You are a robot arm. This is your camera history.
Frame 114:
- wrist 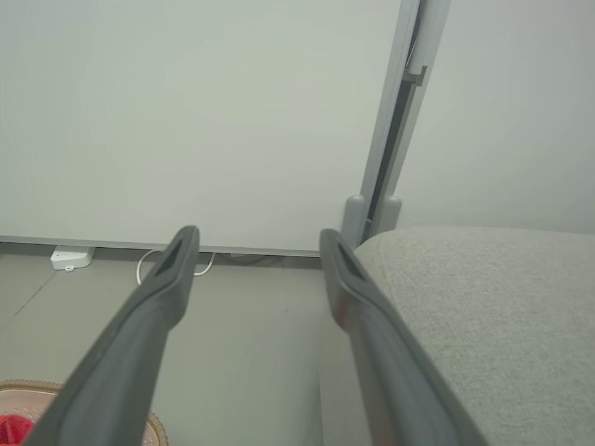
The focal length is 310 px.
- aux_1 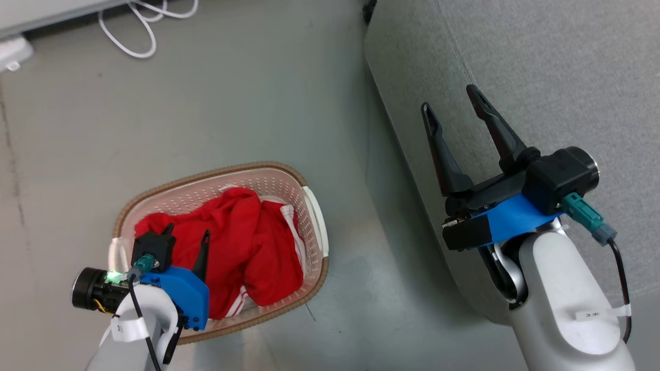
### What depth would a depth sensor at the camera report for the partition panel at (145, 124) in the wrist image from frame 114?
about 0.564 meters

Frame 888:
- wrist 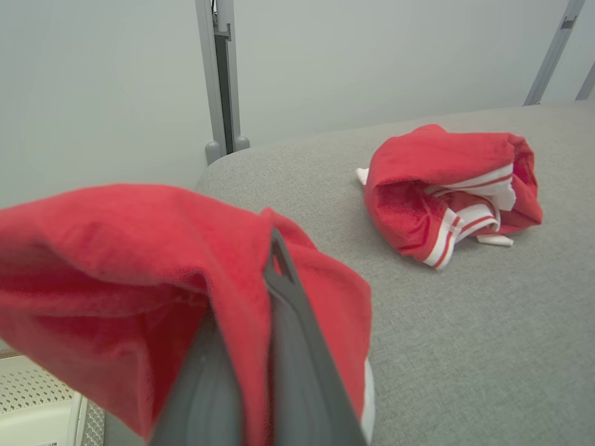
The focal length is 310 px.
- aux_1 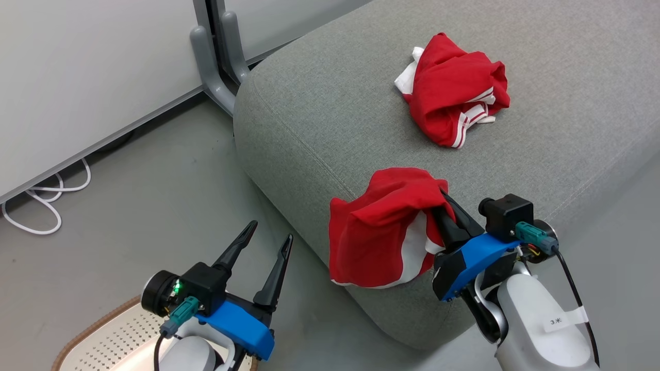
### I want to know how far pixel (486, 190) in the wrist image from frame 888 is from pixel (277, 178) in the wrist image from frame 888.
about 0.230 meters

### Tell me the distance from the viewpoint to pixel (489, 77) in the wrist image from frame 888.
about 1.002 meters

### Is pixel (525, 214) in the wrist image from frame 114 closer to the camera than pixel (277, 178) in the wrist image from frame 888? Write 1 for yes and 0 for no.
0

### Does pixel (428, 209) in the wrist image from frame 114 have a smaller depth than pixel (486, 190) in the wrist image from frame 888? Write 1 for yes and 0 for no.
0

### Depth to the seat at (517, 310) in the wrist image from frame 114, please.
about 0.270 meters

